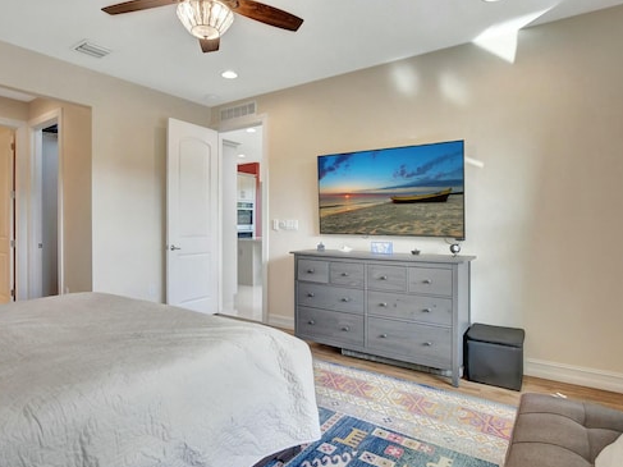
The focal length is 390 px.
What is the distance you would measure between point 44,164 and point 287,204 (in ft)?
10.2

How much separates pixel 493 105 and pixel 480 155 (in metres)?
0.40

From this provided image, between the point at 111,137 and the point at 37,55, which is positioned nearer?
the point at 37,55

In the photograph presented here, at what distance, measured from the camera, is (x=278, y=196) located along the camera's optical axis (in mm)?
4346

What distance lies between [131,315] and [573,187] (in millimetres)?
3091

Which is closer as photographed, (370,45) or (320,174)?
(370,45)

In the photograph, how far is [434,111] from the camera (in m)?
3.41

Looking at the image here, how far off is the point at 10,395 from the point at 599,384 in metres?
3.45

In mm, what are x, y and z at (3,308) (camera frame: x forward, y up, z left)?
(2158, -432, 1773)

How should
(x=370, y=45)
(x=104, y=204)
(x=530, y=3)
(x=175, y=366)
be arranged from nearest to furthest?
(x=175, y=366) → (x=530, y=3) → (x=370, y=45) → (x=104, y=204)

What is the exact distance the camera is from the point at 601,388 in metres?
2.85

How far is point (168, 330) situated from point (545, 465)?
1534 millimetres

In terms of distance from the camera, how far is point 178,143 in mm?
4240

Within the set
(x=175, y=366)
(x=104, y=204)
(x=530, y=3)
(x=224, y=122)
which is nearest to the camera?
(x=175, y=366)

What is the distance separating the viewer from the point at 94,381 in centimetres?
125

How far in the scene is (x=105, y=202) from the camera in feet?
12.5

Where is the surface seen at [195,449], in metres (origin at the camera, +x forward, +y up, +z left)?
(1.41, -0.79, 0.43)

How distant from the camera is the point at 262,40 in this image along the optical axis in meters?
3.06

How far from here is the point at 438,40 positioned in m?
3.14

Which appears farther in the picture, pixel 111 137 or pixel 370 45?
pixel 111 137

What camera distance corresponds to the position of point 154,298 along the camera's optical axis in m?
4.28

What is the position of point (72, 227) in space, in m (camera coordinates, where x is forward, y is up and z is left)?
(3.96, 0.07, 2.51)

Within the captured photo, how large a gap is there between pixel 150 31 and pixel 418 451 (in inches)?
132
